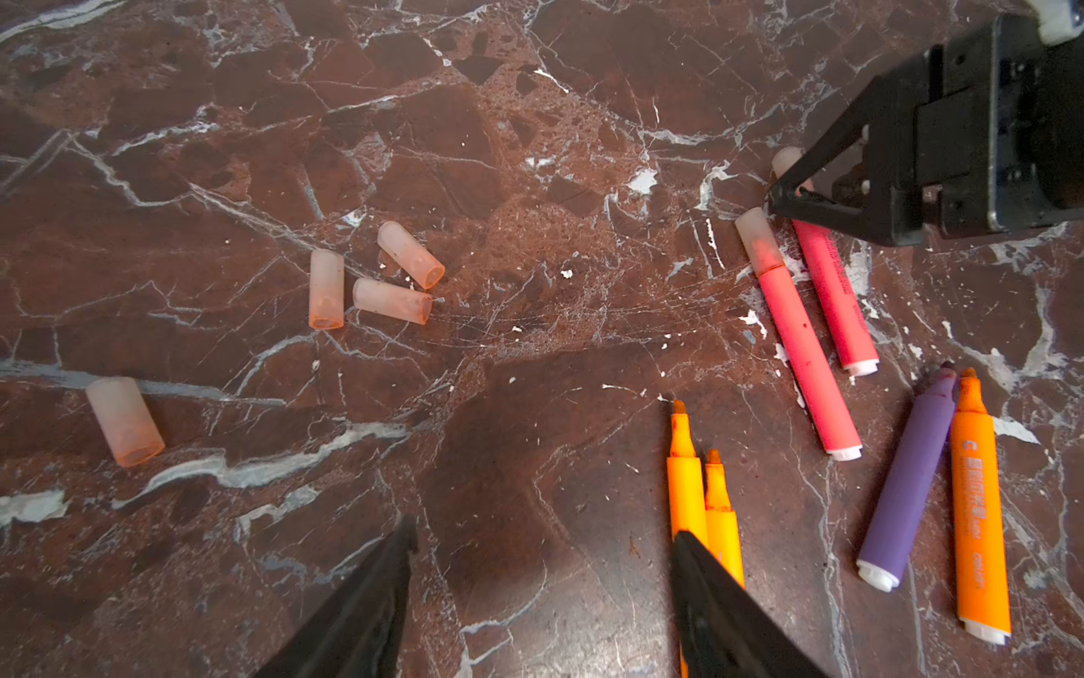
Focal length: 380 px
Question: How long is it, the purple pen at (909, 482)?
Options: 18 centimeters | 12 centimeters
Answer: 12 centimeters

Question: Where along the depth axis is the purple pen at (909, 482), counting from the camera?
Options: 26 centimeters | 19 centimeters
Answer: 19 centimeters

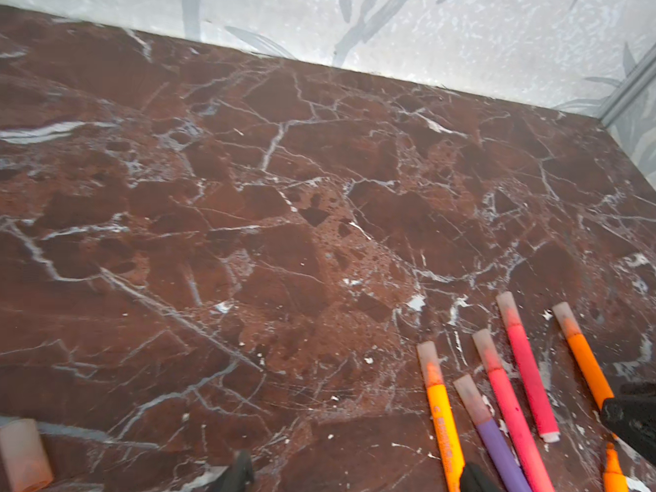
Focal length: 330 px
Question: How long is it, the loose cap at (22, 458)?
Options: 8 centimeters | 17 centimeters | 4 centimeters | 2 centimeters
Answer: 4 centimeters

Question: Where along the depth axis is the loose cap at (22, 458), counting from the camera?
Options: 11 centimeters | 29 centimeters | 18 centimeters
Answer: 18 centimeters

